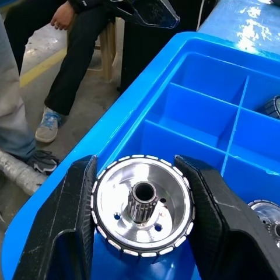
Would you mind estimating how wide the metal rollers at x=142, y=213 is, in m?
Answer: 0.035 m
